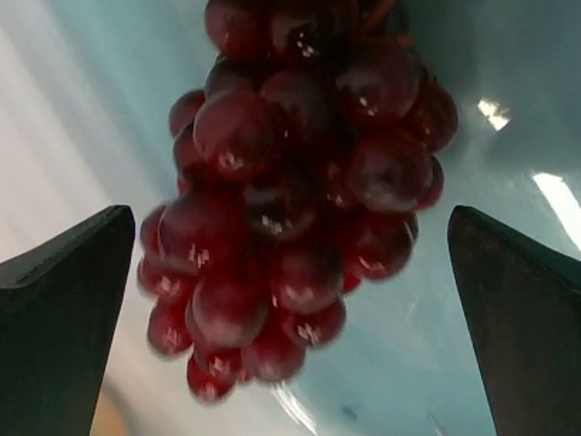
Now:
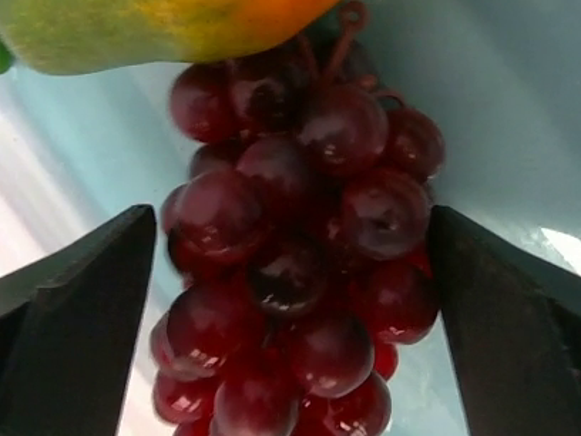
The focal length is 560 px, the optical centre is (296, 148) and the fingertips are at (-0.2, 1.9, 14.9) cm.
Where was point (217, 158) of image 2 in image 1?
[239, 75]
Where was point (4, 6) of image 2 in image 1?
out of view
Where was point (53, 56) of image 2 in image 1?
out of view
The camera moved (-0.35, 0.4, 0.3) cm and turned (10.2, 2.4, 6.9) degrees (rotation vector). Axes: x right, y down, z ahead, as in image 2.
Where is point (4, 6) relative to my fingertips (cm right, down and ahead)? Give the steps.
In image 1: out of view, so can't triangulate
Estimated depth ≈ 13.0 cm
Right of the camera = (x - centre x) · depth / focal length = (4 - 296) · 13.0 / 560 = -6.8 cm
Down from the camera = (y - centre y) · depth / focal length = (6 - 148) · 13.0 / 560 = -3.3 cm
Offset = (right, down, depth) - fingertips = (-6.8, -3.3, 13.0) - (-0.2, 1.9, 14.9) = (-6.6, -5.2, -1.9) cm
Between the fingers? no
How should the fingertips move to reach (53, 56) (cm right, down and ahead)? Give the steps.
In image 1: out of view, so can't triangulate
Estimated depth ≈ 13.5 cm
Right of the camera = (x - centre x) · depth / focal length = (53 - 296) · 13.5 / 560 = -5.9 cm
Down from the camera = (y - centre y) · depth / focal length = (56 - 148) · 13.5 / 560 = -2.2 cm
Offset = (right, down, depth) - fingertips = (-5.9, -2.2, 13.5) - (-0.2, 1.9, 14.9) = (-5.7, -4.1, -1.4) cm
Between the fingers? no
